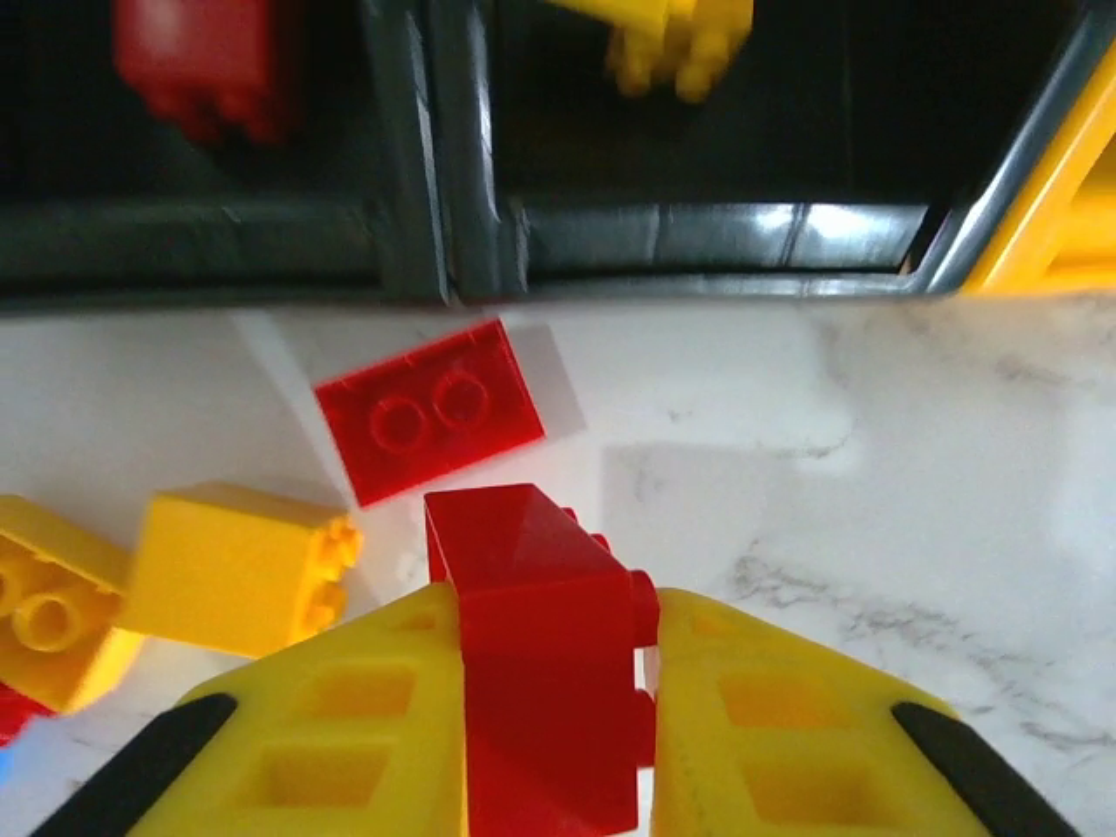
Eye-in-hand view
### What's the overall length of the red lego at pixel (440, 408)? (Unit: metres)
0.047 m

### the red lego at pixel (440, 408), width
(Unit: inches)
1.2 in

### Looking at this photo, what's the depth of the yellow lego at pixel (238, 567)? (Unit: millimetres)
152 mm

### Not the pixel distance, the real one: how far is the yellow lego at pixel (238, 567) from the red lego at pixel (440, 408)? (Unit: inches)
2.3 in

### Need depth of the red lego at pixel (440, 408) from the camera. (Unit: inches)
6.5 in

